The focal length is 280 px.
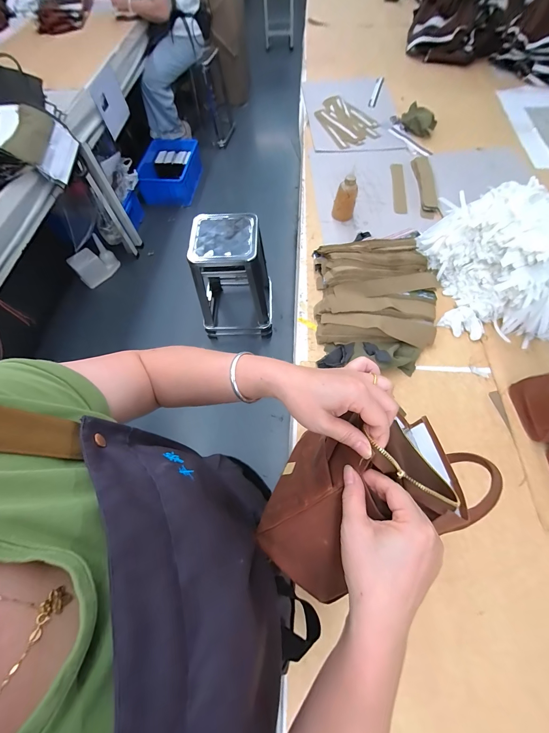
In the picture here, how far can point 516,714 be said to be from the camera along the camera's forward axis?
0.394m

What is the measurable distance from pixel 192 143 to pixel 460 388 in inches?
99.12

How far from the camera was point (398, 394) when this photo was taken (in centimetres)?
62.8

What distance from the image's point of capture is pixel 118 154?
5.341 feet

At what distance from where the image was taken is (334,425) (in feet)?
0.868

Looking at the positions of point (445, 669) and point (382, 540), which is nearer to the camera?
point (382, 540)

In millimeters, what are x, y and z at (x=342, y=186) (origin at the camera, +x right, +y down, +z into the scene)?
(191, -508, 787)

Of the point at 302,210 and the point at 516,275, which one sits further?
the point at 302,210

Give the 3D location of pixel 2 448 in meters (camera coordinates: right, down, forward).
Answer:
(-0.174, 0.052, 0.178)

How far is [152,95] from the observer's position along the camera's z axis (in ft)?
6.362

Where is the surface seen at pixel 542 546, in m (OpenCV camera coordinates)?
(0.469, 0.315, 0.488)

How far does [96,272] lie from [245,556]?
6.548 feet

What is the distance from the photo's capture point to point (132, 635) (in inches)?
5.71

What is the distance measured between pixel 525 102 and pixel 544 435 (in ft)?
4.381

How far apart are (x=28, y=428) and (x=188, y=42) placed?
2650 millimetres

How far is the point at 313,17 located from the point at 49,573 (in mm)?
2322

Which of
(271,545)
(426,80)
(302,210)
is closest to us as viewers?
(271,545)

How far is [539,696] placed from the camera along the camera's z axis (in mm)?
401

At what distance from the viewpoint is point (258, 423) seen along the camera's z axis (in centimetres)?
137.5

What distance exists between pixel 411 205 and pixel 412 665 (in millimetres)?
1086

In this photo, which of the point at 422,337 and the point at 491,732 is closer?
the point at 491,732

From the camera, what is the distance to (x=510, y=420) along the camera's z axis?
58.6 cm

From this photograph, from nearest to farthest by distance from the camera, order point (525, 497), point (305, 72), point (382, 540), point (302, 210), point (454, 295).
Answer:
point (382, 540)
point (525, 497)
point (454, 295)
point (302, 210)
point (305, 72)
